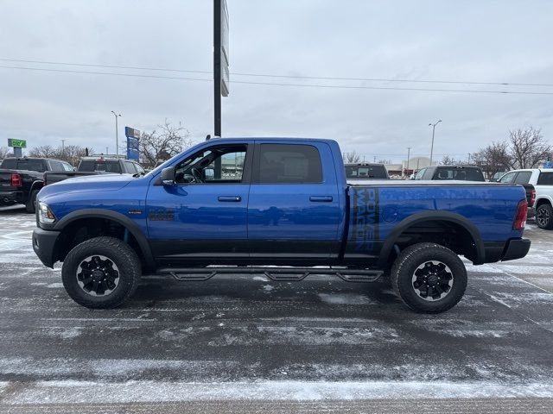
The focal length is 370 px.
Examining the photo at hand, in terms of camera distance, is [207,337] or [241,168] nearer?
[207,337]

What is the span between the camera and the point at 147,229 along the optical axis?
4.17 metres

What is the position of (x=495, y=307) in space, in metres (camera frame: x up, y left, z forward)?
(-1.26, -2.75, 4.62)

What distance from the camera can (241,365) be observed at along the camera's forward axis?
3137mm

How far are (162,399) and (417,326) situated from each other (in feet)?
8.90

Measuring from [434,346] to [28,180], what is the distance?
1276 centimetres

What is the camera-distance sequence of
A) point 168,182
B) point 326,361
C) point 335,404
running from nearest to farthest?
point 335,404 → point 326,361 → point 168,182

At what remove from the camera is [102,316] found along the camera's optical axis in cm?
410

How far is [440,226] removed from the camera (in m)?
4.44

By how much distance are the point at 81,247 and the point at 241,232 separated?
181 cm

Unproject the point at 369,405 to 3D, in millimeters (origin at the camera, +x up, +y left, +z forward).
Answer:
(-1414, -660, 2609)

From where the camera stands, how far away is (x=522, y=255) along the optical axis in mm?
4293

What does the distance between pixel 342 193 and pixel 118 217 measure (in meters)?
2.53

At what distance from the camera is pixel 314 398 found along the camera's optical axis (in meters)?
2.68

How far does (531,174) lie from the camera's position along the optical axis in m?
11.5

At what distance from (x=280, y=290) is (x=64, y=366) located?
8.99 ft

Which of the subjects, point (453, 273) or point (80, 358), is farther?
point (453, 273)

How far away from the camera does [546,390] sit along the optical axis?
283cm

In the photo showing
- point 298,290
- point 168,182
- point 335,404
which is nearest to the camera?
point 335,404

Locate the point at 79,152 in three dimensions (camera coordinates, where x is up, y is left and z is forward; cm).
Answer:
(1136, 4087, 7606)

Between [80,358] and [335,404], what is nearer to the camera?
[335,404]

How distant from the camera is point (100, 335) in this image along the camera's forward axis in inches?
144

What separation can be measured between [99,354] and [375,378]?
241 cm
